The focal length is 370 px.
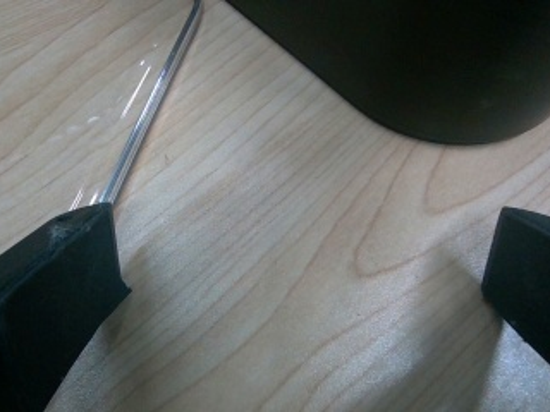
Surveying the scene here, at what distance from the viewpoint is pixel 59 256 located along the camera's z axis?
65mm

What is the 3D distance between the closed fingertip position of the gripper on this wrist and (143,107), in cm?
6.2

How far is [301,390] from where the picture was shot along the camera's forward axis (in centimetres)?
8.5

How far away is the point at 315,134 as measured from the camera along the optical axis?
0.376ft

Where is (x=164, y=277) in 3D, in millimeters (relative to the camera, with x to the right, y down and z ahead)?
(-28, 18, 95)

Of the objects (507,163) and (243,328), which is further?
(507,163)

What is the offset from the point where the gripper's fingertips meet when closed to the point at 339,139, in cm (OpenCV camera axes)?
(1.3, -2.8, 0.0)

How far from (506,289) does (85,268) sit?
8.6 cm

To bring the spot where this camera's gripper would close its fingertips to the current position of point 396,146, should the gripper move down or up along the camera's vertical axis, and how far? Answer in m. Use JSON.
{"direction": "up", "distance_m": 0.026}

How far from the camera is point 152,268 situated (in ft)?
0.313

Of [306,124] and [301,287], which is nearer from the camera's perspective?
[301,287]

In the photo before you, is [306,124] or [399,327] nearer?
[399,327]

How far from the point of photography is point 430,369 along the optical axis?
8.7cm

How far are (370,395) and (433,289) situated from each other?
3.1 centimetres

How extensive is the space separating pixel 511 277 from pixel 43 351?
9.0cm

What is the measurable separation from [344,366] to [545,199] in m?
0.075

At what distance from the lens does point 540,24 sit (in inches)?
3.02

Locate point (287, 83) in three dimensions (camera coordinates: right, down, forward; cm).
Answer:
(0.4, -4.0, 12.3)

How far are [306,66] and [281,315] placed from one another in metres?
0.082

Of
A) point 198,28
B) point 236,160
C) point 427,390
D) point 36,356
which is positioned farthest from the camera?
point 198,28

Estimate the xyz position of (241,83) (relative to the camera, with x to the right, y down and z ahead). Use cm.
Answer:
(-1.1, -4.0, 12.2)

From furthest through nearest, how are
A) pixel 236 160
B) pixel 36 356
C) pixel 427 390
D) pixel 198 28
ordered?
pixel 198 28 → pixel 236 160 → pixel 427 390 → pixel 36 356

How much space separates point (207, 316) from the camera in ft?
0.298

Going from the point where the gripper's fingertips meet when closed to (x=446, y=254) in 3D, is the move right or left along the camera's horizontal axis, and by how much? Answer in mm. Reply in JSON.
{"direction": "right", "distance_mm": 38}

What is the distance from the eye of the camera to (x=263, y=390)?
8.4 centimetres

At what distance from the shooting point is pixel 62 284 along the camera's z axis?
0.066m
